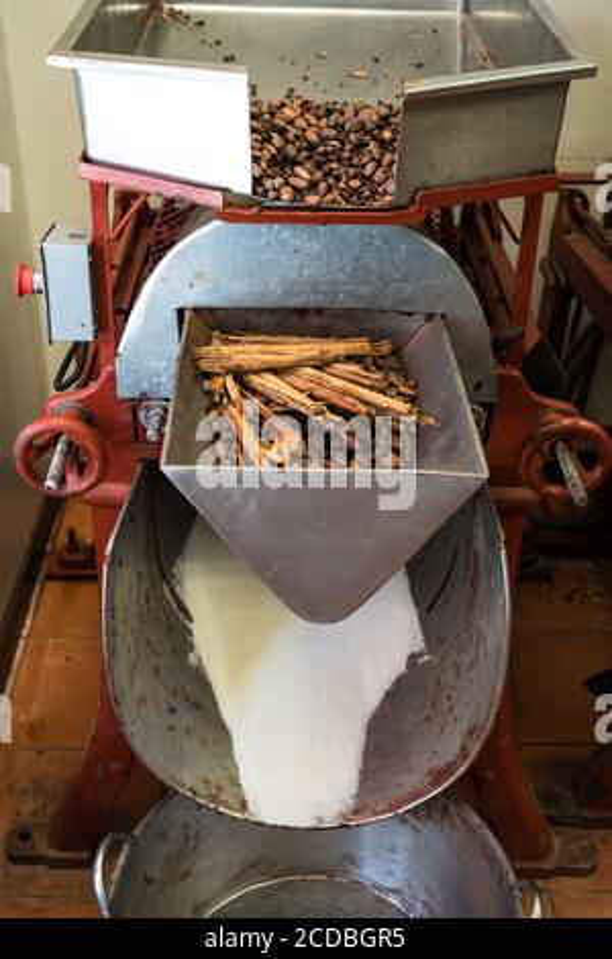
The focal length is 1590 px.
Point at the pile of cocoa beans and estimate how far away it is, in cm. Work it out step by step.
Pixel: (325, 152)
Opposite edges: (253, 147), (396, 158)
Size in pixels = √((396 − 253)² + (158 − 147)²) = 143 px
Real size ≈ 14.0 cm
Depth = focal length × real size ÷ size in pixels = 1590 × 14.0 ÷ 143 = 155.7 cm
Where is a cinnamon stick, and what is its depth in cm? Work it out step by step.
Pixel: (360, 392)
Opposite edges: (298, 370), (413, 415)
Size in pixels = √((413 − 298)² + (415 − 370)²) = 123 px
Real size ≈ 11.4 cm
Depth = focal length × real size ÷ size in pixels = 1590 × 11.4 ÷ 123 = 147.4 cm
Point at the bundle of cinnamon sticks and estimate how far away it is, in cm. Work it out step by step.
Pixel: (302, 392)
Opposite edges: (202, 386), (415, 398)
Size in pixels = √((415 − 202)² + (398 − 386)²) = 213 px
Real size ≈ 20.0 cm
Depth = focal length × real size ÷ size in pixels = 1590 × 20.0 ÷ 213 = 149.3 cm
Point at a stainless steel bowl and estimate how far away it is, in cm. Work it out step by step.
Pixel: (307, 870)
Opposite edges: (98, 866), (511, 870)
Size in pixels = √((511 − 98)² + (870 − 866)²) = 413 px
Real size ≈ 45.7 cm
Depth = focal length × real size ÷ size in pixels = 1590 × 45.7 ÷ 413 = 175.9 cm
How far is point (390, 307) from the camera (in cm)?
152.2
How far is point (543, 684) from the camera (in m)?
2.20
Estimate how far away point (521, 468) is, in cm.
161.9
